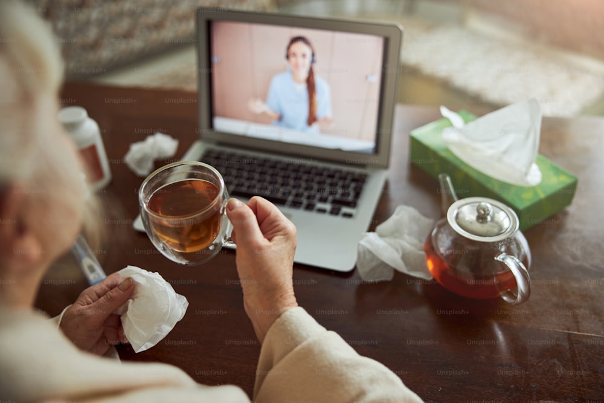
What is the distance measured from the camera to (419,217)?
988 millimetres

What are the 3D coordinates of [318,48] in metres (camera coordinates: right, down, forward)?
(0.04, -0.33, 1.11)

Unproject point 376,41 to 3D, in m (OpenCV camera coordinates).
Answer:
(0.15, -0.33, 1.06)

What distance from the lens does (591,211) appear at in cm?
103

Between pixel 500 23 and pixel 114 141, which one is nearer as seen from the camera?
pixel 114 141

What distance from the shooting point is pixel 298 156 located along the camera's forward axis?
3.92 feet

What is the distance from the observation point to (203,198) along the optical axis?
722mm

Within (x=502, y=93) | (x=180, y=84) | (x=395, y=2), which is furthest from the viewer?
(x=395, y=2)

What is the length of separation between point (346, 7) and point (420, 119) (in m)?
1.89

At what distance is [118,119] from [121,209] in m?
0.38

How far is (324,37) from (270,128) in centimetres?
24

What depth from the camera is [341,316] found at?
0.85 meters

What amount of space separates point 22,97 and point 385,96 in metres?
0.79

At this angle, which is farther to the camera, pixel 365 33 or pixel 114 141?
pixel 114 141

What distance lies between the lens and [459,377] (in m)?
0.75

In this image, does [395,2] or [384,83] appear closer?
[384,83]

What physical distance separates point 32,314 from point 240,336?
1.29ft

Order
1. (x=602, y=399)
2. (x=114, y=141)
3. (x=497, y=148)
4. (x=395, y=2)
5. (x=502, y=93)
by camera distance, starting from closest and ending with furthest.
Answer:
1. (x=602, y=399)
2. (x=497, y=148)
3. (x=114, y=141)
4. (x=502, y=93)
5. (x=395, y=2)

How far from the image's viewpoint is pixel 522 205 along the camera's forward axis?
0.94 meters

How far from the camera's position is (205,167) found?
2.42 feet

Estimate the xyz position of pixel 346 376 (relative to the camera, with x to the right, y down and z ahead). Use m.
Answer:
(0.05, 0.21, 0.63)

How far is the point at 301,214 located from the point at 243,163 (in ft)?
0.70

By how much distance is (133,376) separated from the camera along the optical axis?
503 mm
